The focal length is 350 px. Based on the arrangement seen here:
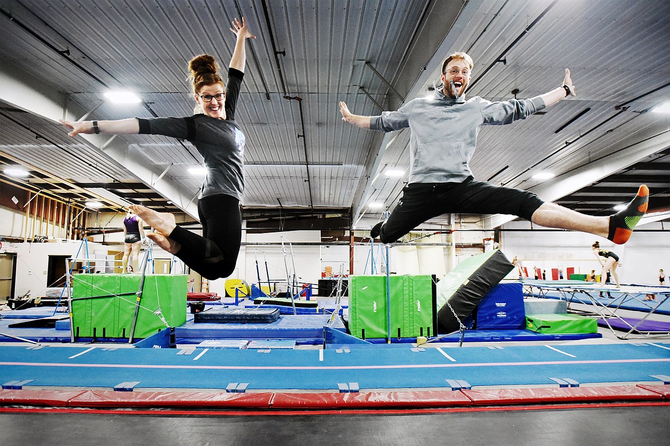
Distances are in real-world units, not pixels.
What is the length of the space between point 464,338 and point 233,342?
3.33 meters

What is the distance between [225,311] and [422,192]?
5.07 m

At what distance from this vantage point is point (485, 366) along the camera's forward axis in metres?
3.38

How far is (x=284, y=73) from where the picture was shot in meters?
5.45

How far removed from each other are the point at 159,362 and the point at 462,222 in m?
16.0

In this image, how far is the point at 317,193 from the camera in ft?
40.4

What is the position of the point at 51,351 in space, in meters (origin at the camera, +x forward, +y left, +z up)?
(3.70, 3.00, -1.36)

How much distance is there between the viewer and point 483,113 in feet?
6.76

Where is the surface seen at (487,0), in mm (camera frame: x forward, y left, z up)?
(3881, -1695, 2474)

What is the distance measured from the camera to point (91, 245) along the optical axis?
1365cm

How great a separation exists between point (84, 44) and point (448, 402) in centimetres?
603

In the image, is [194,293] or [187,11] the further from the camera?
[194,293]

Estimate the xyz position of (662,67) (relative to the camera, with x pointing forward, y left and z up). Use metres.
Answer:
(5.34, -5.00, 2.38)

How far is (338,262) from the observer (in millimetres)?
16156

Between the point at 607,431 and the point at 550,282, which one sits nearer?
the point at 607,431

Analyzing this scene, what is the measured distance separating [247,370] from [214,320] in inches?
111

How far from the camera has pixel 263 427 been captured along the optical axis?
2301 mm

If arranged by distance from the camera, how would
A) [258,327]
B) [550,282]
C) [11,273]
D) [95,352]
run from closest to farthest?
[95,352], [258,327], [550,282], [11,273]

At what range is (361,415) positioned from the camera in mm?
2482

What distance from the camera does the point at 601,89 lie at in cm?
583

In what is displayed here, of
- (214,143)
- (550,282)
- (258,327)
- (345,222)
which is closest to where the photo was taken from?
(214,143)

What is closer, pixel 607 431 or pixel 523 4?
pixel 607 431

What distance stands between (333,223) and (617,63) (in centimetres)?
1185
